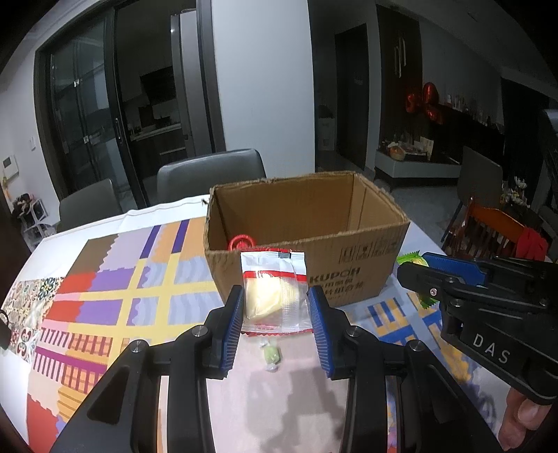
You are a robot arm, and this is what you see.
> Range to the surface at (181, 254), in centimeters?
42.4 cm, roughly.
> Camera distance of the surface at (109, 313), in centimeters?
I'd estimate 29.7 cm.
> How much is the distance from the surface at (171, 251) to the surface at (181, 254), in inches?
Straight line: 1.4 in.
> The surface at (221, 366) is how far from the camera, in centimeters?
About 6.6 cm from the camera.
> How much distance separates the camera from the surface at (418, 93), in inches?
Its depth is about 67.8 in.
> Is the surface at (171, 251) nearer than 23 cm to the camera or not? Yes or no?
No
